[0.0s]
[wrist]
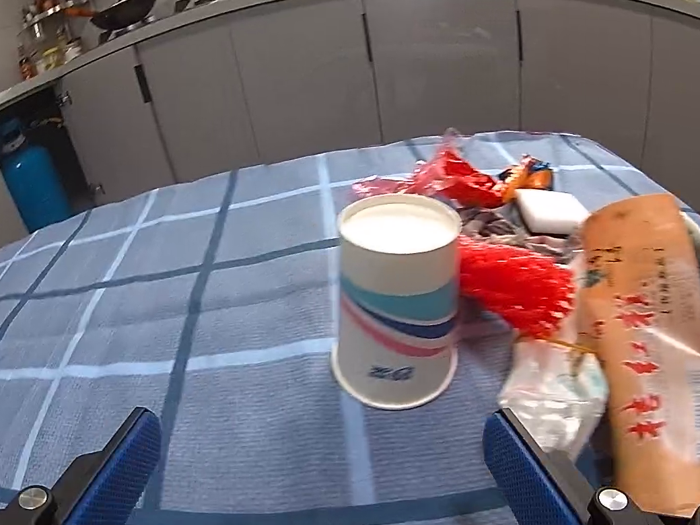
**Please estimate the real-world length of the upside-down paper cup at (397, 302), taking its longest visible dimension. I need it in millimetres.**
105 mm

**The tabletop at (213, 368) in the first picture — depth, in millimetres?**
244 mm

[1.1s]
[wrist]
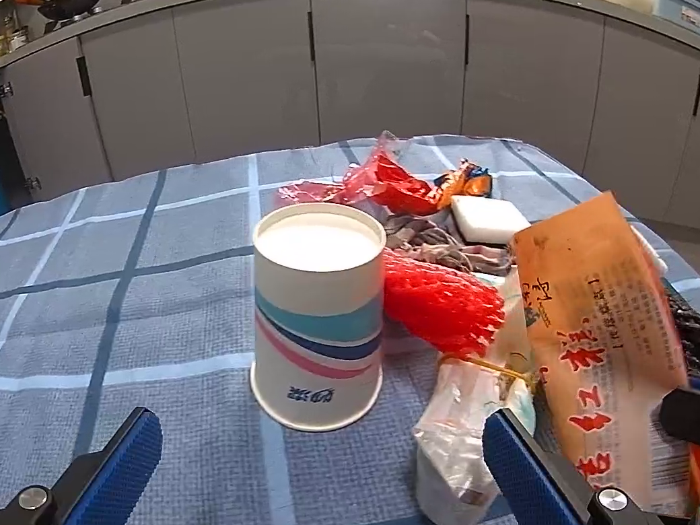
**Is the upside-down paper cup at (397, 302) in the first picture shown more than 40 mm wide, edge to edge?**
yes

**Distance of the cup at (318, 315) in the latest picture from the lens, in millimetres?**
155 mm

